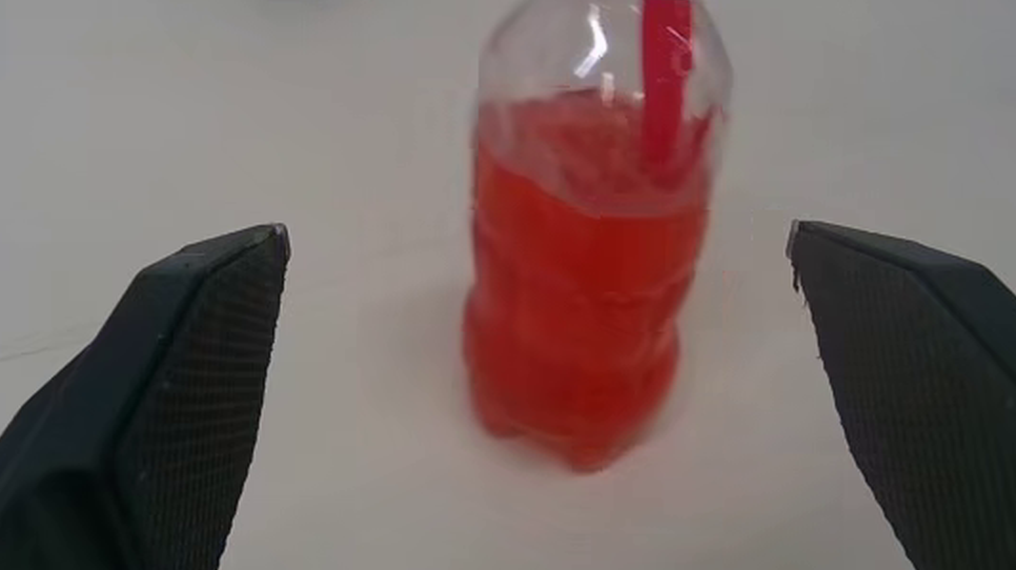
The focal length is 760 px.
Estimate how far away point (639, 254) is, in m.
0.17
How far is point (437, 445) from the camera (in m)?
0.22
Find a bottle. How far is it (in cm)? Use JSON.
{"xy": [603, 75], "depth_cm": 15.0}
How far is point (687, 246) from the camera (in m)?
0.17
